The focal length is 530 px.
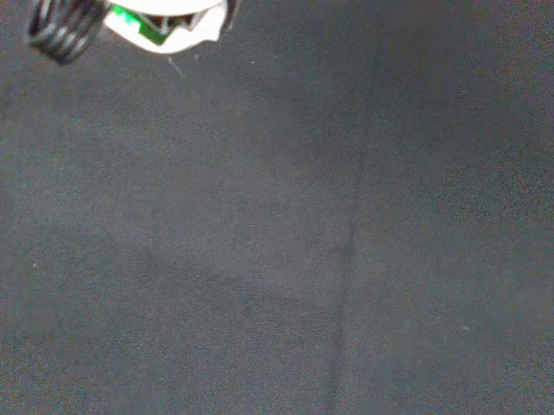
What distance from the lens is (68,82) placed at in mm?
303

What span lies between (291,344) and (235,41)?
0.206m

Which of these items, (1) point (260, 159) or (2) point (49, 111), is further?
(1) point (260, 159)

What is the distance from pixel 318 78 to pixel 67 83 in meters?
0.172

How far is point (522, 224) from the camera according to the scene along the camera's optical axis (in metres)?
0.420

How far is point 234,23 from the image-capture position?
1.215ft

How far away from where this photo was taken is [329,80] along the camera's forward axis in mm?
389

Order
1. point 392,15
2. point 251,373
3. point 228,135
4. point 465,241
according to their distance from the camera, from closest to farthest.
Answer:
point 251,373, point 228,135, point 465,241, point 392,15

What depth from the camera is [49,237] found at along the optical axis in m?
0.268

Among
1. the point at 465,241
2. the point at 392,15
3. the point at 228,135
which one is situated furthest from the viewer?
the point at 392,15

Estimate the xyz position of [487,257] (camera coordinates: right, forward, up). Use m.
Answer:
(0.153, 0.391, -0.036)

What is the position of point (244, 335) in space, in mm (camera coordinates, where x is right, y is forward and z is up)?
(-19, 292, -71)

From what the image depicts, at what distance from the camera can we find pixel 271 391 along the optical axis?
28.7 cm

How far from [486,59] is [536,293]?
215 mm

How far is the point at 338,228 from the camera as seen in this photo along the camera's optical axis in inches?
13.57

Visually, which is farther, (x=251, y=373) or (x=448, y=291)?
(x=448, y=291)

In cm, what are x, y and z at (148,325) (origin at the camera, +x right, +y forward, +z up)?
(-6.7, 27.2, -6.0)

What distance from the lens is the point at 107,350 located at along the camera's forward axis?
0.260 metres

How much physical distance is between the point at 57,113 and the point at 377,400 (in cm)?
24.5

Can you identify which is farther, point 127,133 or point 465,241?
point 465,241

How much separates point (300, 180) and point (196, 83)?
0.299ft

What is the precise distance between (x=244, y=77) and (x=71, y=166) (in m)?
0.131

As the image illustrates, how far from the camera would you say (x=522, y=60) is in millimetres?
504
